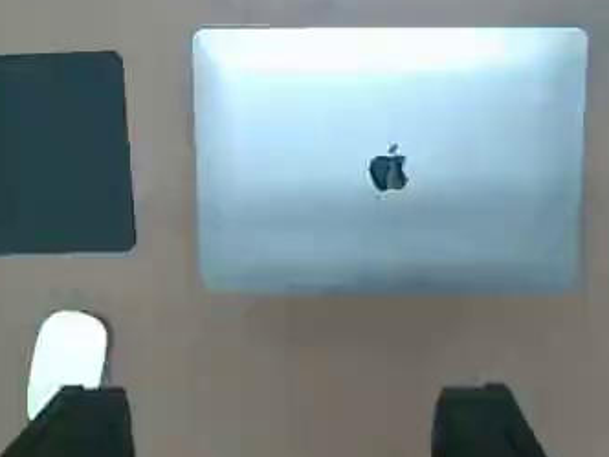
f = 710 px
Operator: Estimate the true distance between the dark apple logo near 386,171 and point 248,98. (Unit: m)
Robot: roughly 0.122 m
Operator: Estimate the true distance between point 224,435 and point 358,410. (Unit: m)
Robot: roughly 0.117 m
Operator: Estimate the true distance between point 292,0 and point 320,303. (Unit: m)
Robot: roughly 0.245 m
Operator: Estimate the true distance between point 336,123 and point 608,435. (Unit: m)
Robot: roughly 0.350 m
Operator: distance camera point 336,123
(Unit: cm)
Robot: roughly 55.1 cm
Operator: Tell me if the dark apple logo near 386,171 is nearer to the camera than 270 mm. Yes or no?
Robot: no
